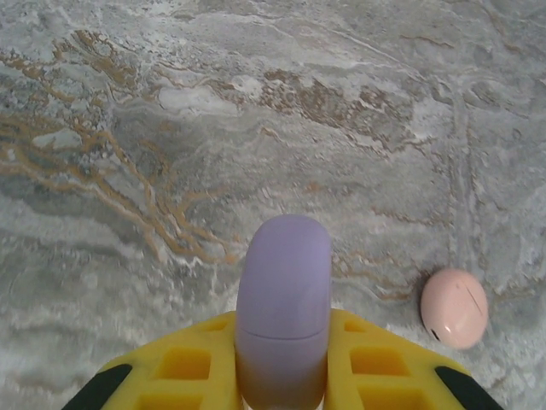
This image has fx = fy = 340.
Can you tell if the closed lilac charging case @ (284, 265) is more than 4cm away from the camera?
yes
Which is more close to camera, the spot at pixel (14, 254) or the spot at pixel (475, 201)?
the spot at pixel (14, 254)
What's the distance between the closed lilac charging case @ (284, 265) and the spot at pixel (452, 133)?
24.5cm
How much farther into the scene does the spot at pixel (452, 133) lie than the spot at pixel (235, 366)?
19.6cm
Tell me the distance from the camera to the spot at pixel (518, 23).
33.9cm
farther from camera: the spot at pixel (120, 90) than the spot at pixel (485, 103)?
no
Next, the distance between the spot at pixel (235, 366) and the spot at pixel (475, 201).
25.9cm
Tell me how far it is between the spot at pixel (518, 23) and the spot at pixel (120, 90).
39.3cm
